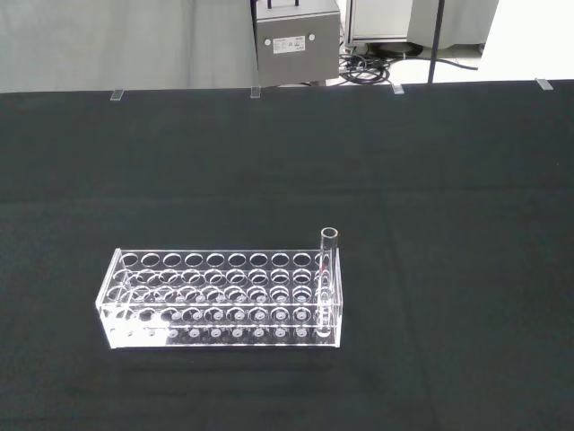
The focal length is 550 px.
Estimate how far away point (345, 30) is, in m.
2.570
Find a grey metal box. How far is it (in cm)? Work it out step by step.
Pixel: (298, 39)
Edge pixels: (256, 43), (338, 43)
Apparent size = 338 - 256 = 82 px
True size ≈ 29.1 cm
Distance = focal length · true size / apparent size = 550 · 29.1 / 82 = 195.2 cm
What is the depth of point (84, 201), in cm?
79.4
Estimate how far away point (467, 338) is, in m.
0.605
